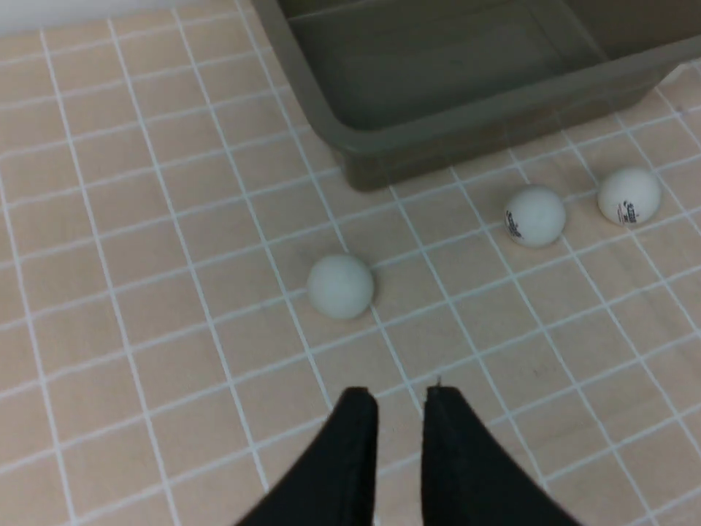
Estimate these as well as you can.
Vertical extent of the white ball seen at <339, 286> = 34 mm
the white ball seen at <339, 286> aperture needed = 39 mm
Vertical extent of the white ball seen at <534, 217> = 38 mm
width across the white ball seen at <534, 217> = 39 mm
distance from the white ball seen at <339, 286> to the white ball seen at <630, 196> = 202 mm
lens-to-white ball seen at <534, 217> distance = 417 mm
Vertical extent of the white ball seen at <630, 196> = 38 mm
